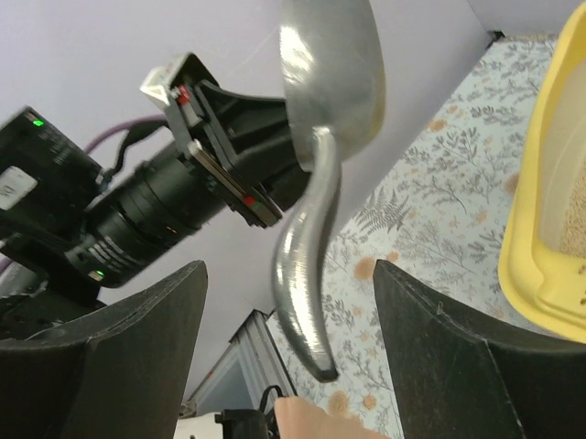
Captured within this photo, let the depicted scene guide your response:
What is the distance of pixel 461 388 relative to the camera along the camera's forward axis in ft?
0.242

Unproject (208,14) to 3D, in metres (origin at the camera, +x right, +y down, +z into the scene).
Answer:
(-0.128, -0.315, 0.535)

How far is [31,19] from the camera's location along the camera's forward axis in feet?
1.518

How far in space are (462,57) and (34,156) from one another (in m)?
0.774

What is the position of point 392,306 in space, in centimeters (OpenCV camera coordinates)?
(3.4, 2.9, 12.5)

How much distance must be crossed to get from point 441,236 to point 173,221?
0.429 meters

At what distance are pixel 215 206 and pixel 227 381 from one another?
617 mm

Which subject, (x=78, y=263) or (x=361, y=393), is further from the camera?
(x=361, y=393)

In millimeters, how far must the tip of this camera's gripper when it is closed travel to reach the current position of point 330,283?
529

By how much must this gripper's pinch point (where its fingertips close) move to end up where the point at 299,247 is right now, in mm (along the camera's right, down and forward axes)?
(4, -11, -31)

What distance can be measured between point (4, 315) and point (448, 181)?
0.578 meters

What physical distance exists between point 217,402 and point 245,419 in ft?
0.999

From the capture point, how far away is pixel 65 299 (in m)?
0.235

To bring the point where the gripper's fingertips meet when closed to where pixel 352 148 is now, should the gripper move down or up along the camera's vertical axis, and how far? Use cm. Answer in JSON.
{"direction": "up", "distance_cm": 5.1}

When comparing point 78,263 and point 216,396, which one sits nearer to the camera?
point 78,263

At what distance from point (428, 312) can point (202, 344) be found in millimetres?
759

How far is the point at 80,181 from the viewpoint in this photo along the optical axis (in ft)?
0.698

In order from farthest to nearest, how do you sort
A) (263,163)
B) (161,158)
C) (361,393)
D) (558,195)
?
(361,393) → (558,195) → (161,158) → (263,163)

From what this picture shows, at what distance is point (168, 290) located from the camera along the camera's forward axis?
108 mm

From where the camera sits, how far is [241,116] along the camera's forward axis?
233mm

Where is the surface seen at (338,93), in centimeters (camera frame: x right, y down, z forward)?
(1.8, -5.1, 14.1)

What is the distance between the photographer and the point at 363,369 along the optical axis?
521 millimetres

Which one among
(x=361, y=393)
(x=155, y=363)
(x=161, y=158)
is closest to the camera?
(x=155, y=363)

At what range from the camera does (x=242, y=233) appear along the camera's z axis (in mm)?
701

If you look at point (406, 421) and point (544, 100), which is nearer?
point (406, 421)

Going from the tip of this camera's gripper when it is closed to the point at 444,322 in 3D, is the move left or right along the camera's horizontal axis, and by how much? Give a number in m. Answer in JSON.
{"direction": "right", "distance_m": 0.037}

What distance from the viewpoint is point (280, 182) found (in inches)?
8.52
